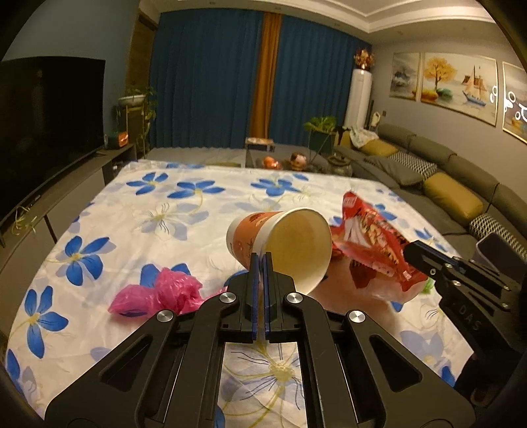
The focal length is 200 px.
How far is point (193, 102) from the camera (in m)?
2.550
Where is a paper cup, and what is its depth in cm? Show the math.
Location: (297, 236)
Edge pixels: (235, 219), (329, 261)
Apparent size = √((329 − 235)² + (261 − 219)²) = 103 px
Real size ≈ 8.4 cm
Depth = focal length × real size ÷ apparent size = 200 × 8.4 ÷ 103 = 16.3 cm
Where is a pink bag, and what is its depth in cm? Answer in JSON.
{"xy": [174, 291], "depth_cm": 12.7}
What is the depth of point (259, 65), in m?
2.408
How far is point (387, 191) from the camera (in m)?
0.522
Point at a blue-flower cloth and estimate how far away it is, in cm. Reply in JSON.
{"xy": [161, 214], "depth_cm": 29.1}
